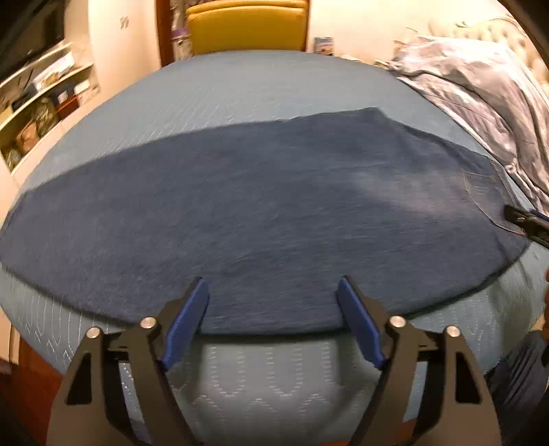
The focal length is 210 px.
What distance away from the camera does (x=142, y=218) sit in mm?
187

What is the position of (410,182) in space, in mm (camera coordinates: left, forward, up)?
(-176, 220, 53)

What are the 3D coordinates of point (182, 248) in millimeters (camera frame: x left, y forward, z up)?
(75, 166, -21)

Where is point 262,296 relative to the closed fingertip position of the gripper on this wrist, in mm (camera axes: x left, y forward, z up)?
(6, 13, -17)

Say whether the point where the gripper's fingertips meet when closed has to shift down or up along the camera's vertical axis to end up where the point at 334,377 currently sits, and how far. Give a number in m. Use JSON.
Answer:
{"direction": "down", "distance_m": 0.073}

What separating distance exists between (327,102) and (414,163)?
0.909 ft

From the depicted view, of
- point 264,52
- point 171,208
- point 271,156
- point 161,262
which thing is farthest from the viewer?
point 264,52

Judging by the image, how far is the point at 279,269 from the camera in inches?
6.18

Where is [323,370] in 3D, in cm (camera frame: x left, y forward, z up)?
(-3.7, 12.0, -10.3)

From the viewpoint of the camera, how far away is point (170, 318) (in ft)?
0.25

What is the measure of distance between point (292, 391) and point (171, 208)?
19.4 cm

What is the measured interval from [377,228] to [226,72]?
759 millimetres

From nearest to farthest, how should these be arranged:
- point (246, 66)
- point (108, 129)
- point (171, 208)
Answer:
point (171, 208) < point (108, 129) < point (246, 66)

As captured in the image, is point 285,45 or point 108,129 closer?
point 108,129

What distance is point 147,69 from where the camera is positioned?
1592mm

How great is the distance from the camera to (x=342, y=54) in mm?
1638

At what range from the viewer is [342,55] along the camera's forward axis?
1.64 m

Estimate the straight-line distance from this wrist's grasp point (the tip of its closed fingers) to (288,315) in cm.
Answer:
3.1

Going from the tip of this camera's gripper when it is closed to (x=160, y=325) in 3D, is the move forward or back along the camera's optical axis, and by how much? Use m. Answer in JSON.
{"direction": "back", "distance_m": 0.061}

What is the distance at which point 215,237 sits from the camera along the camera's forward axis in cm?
17.4

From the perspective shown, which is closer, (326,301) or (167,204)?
(326,301)

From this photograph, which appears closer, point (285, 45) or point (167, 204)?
point (167, 204)

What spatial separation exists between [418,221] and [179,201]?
9.86 inches

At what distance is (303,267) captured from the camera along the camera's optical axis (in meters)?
0.16

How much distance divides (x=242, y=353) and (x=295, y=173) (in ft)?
0.60

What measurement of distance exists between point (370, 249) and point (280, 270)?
81 millimetres

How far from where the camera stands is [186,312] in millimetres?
85
